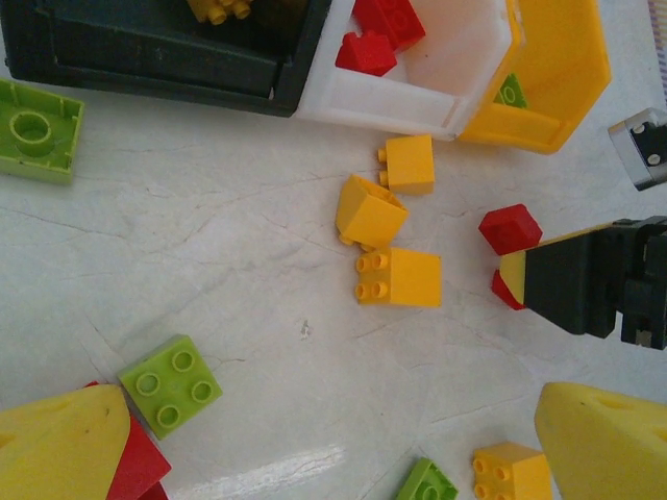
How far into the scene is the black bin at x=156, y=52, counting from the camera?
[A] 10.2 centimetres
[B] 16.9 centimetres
[B]
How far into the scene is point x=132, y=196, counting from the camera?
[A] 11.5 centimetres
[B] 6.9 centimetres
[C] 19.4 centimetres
[C]
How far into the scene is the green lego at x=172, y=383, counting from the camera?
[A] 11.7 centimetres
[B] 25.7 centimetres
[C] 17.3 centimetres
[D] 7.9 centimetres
[C]
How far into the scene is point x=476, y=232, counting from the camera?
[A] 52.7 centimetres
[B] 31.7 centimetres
[B]
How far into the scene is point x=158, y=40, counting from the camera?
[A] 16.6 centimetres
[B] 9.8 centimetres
[A]
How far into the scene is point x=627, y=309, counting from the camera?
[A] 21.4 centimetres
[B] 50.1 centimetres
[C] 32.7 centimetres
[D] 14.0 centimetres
[A]
